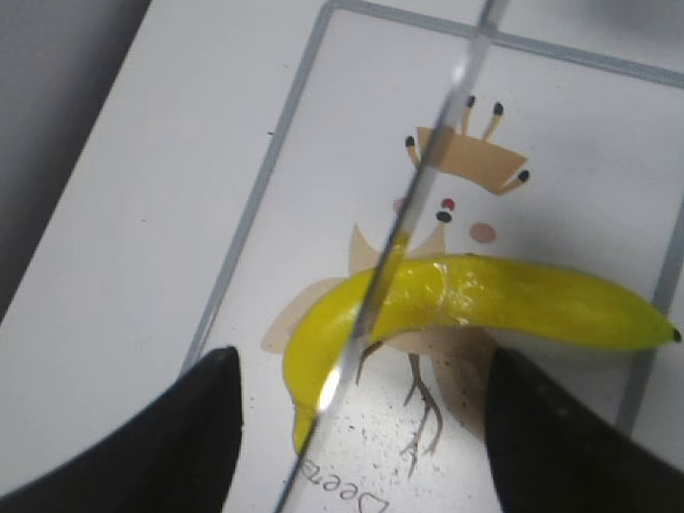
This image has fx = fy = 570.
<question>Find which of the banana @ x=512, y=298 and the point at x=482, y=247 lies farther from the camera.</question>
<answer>The point at x=482, y=247 is the farther one.</answer>
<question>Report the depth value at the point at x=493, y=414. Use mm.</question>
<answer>Roughly 114 millimetres from the viewpoint.</answer>
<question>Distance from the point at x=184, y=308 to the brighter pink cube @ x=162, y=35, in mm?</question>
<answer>I don't see any brighter pink cube in this image.</answer>
